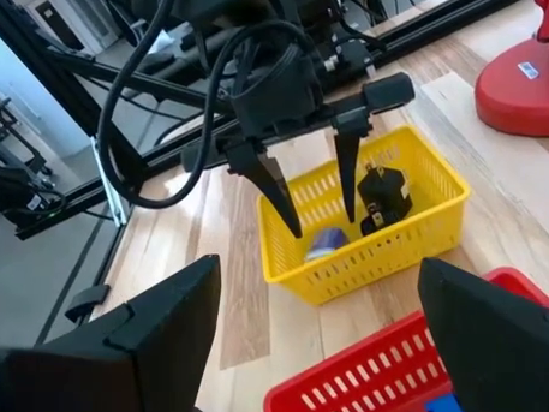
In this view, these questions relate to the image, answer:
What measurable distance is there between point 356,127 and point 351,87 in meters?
0.323

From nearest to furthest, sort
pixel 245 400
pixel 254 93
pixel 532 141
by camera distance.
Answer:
pixel 254 93 → pixel 245 400 → pixel 532 141

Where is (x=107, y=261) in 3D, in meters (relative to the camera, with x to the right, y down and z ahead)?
(-0.226, 0.075, 0.534)

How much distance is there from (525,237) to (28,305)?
8.833 ft

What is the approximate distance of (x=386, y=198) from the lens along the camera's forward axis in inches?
12.34

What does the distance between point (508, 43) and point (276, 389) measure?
18.90 inches

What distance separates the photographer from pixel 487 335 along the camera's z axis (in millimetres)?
76

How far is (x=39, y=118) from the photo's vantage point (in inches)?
142.28

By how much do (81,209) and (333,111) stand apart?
588 millimetres

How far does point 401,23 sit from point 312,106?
1.542 feet

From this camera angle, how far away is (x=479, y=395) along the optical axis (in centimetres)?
7.9

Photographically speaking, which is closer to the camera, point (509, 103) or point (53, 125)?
point (509, 103)

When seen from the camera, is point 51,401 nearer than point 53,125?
Yes

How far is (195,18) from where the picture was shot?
22.6cm

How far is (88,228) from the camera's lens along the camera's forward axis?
107.52 inches

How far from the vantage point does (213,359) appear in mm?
326

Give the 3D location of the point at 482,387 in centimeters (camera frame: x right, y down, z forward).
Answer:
(4.2, 3.7, 7.8)

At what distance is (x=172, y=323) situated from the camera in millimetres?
73

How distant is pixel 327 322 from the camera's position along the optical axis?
299 millimetres

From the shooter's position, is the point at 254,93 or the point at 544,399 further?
the point at 254,93

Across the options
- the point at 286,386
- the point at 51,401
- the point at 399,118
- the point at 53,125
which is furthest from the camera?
the point at 53,125

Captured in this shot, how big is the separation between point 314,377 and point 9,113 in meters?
4.182

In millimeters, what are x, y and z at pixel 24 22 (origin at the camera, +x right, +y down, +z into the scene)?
(-338, -249, 534)
